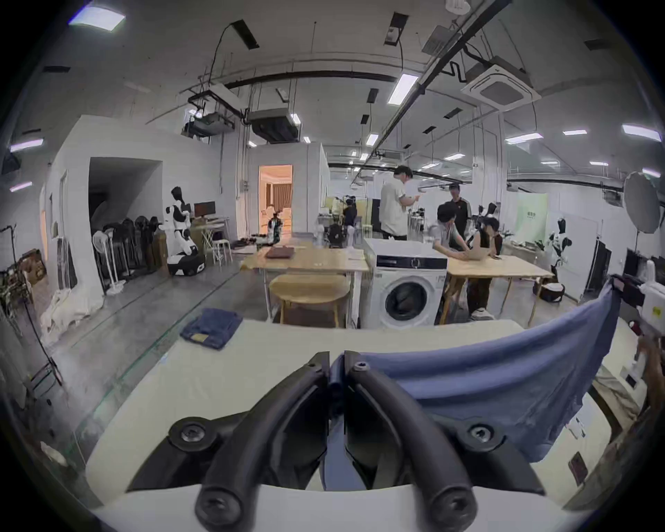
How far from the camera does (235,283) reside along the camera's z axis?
2.819 meters

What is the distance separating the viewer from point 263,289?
269.4 cm

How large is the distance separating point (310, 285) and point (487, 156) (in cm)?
694.8

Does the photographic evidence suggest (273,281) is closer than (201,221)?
Yes

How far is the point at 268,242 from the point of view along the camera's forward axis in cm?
336.6

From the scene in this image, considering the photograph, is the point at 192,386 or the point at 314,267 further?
the point at 314,267

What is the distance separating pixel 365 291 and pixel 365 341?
2.317ft

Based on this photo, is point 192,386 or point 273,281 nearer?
point 192,386

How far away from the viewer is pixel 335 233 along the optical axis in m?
2.686

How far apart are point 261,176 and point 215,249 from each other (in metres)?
3.210

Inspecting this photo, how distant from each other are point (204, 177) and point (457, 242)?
602.9 cm

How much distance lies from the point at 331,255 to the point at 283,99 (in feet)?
23.251

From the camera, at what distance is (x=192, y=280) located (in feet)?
9.112

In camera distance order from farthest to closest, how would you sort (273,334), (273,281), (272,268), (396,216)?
(396,216), (273,281), (272,268), (273,334)

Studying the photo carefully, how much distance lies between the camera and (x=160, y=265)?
10.710 ft

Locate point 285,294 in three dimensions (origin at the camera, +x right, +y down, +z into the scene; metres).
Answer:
(-0.400, 0.235, 1.631)

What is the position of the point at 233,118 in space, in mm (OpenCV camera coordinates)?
(-2839, -4240, 4143)

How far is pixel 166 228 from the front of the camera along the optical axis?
2535 mm

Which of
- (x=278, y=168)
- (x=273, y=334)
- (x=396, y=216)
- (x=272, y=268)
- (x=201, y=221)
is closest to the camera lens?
(x=273, y=334)

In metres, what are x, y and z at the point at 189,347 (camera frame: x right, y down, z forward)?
(-0.642, 0.366, 0.688)

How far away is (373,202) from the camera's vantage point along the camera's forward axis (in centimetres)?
759.3

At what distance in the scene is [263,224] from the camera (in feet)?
20.521

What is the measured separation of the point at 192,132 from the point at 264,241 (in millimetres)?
4195
